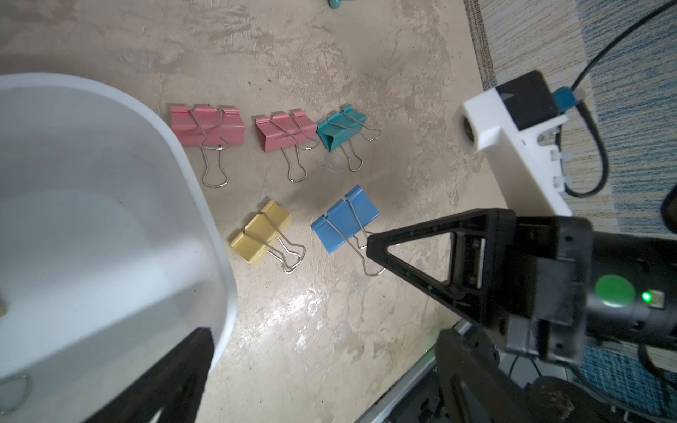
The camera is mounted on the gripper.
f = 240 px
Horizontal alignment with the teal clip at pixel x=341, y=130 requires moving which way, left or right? right
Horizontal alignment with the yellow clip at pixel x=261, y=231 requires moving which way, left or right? left
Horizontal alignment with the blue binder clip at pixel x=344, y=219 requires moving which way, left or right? right
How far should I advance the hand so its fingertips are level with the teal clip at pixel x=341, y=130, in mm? 177 mm
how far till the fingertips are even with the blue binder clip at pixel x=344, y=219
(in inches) 4.5 in
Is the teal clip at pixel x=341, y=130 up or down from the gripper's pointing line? up
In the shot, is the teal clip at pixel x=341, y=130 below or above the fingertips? above
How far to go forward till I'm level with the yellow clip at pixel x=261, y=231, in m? 0.105 m
